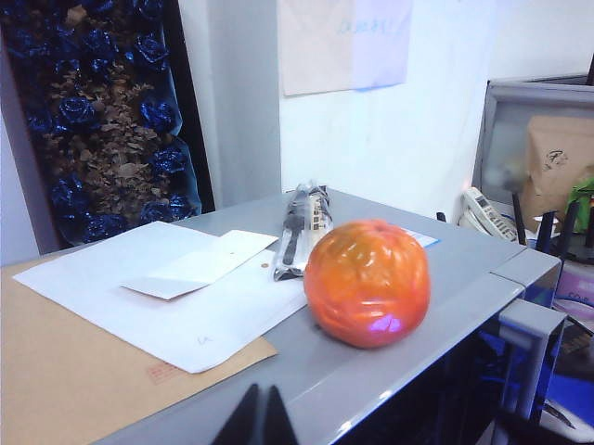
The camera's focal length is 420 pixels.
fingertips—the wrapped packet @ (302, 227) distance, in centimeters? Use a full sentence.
The separation between the fingertips and the wrapped packet @ (302, 227) measures 33.2 cm.
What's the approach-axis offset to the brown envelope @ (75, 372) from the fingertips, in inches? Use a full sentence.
The approach depth from the fingertips to the brown envelope @ (75, 372) is about 4.0 in.
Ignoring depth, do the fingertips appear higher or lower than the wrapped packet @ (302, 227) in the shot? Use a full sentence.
The fingertips are lower in the shot.
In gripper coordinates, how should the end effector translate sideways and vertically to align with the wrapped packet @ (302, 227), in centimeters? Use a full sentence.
To line the gripper up with the wrapped packet @ (302, 227) in its own frame, it should move 0.3 cm right and 13.0 cm down.
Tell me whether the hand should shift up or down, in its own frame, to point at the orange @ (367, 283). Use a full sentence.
In the tool frame, the vertical direction toward the orange @ (367, 283) is down.
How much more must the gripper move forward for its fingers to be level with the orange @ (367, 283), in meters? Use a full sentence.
Measured along the approach axis, the fingertips are short of the orange @ (367, 283) by 0.122 m.
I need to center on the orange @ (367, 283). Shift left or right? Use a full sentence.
The side of the gripper that the orange @ (367, 283) is on is the right.
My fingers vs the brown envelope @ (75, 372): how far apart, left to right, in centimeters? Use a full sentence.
The lateral move that lines the hand up with the brown envelope @ (75, 372) is 12.1 cm left.
